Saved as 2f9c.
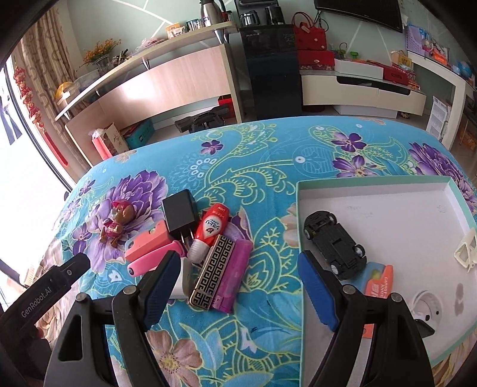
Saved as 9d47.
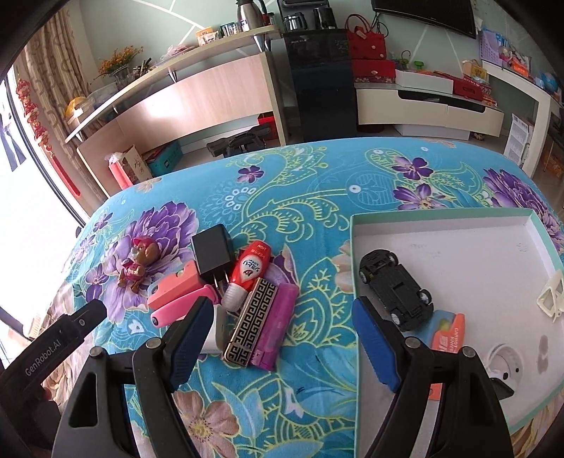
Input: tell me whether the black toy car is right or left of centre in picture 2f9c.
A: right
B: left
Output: A
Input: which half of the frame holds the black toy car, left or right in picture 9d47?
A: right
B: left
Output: A
